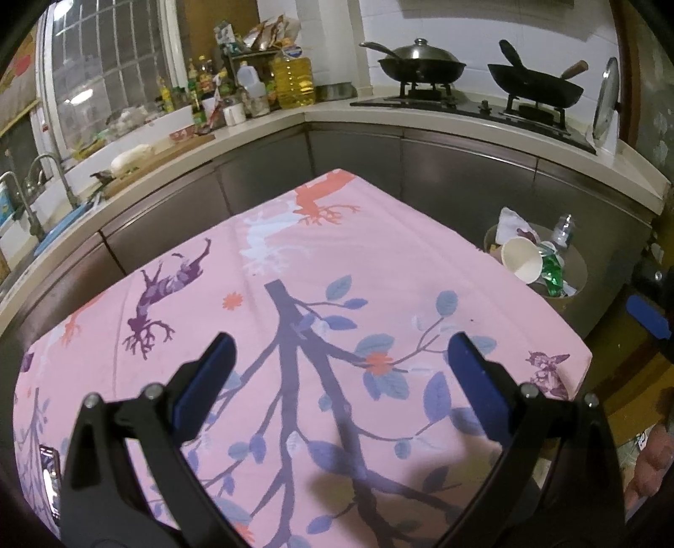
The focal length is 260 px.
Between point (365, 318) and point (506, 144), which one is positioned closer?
point (365, 318)

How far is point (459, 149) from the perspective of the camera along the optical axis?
0.55 metres

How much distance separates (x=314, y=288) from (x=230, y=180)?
56.3 cm

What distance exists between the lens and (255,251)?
1.296 ft

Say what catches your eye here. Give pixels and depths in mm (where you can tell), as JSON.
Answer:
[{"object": "sink", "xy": [65, 226]}, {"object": "steel-fronted L-shaped counter", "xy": [464, 127], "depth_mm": 499}, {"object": "pink flowered cloth", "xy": [295, 270], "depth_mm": 351}, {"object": "stove", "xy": [470, 107], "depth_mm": 574}]

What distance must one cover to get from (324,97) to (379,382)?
46.22 inches

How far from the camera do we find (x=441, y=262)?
330mm

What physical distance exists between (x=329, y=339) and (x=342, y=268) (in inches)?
4.23

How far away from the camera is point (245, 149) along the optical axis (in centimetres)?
70.2

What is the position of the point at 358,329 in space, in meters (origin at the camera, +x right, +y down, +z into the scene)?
(0.019, 0.067, 0.275)

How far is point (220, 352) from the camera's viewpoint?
3.69 inches

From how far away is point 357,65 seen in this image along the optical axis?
95.8cm

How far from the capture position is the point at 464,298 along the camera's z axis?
284mm

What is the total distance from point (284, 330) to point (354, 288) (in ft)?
0.32

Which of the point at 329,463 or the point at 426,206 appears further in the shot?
the point at 426,206

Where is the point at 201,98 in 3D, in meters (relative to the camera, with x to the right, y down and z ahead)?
(-0.643, -0.776, 0.883)

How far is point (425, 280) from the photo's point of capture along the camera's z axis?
1.026ft

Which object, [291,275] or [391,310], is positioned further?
[291,275]
